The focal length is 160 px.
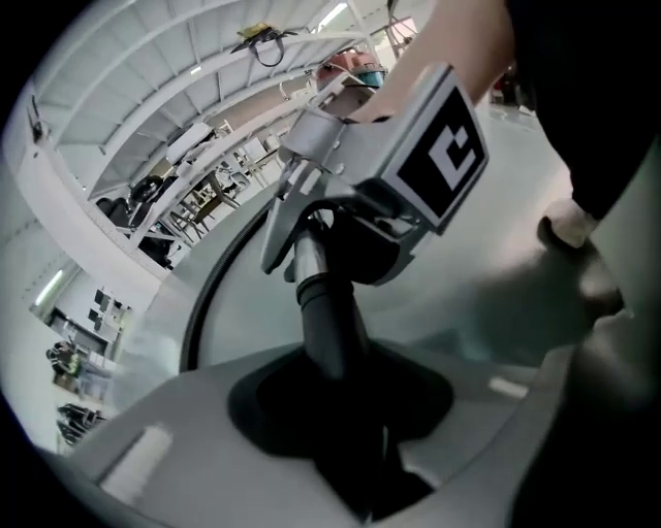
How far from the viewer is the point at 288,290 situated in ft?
0.899

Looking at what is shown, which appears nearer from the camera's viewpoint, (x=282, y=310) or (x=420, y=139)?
(x=420, y=139)

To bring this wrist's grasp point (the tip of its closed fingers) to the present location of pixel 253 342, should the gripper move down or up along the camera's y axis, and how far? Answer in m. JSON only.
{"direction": "down", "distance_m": 0.083}

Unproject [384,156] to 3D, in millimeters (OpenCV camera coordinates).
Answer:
(21, -45, 57)

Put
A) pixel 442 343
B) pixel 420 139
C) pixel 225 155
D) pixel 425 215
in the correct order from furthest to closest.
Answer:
pixel 225 155, pixel 442 343, pixel 425 215, pixel 420 139

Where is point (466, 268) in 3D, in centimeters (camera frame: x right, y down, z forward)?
(18.6, 0.8, 18.3)

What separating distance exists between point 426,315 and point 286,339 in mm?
199

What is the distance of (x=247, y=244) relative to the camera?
42.9 centimetres

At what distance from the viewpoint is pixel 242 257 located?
0.399 meters

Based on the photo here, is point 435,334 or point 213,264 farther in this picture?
point 213,264

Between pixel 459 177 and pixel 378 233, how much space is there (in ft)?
0.218

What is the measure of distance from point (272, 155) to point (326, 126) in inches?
62.61

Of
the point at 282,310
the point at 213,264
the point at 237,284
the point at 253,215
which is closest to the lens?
the point at 282,310

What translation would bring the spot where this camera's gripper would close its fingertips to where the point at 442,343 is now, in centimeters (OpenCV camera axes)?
(11.5, 4.0, 3.6)

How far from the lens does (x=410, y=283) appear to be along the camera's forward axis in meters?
0.204

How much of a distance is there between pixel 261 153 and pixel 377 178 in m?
5.483

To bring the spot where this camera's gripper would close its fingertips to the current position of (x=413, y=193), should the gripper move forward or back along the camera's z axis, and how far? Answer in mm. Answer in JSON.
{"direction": "back", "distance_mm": 41}

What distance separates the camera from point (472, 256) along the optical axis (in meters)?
0.188

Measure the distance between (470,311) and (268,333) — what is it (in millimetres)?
295

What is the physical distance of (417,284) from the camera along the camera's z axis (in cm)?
20.0

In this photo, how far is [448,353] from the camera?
0.451 ft

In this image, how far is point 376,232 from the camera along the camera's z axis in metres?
0.117

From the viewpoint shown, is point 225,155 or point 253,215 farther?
point 225,155

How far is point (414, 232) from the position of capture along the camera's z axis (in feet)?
0.339

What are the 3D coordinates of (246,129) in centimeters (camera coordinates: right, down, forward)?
(-44.4, -66.9, 56.7)

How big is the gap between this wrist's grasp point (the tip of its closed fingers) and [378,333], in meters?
0.092

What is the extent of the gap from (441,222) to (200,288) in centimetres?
59.6
